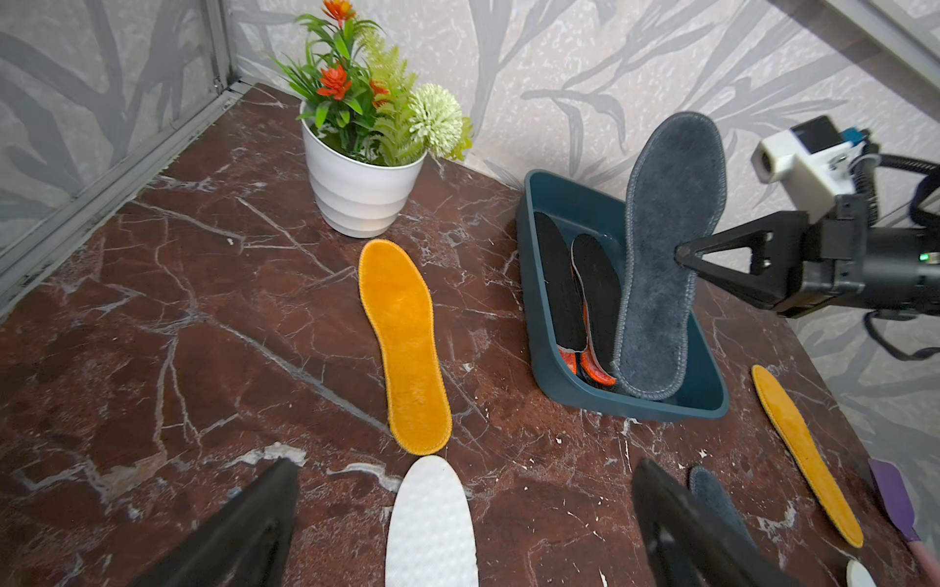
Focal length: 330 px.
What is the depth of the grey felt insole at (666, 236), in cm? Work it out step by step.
True size ≈ 24.5 cm
Endpoints: (630, 394), (695, 112)
Size in pixels = sqrt((695 - 630)^2 + (394 - 112)^2) = 289 px
Depth = focal length * true size / size in pixels = 330 * 24.5 / 289 = 28.0 cm
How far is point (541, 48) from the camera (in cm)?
48.4
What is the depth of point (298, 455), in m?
0.264
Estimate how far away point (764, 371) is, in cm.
56.8
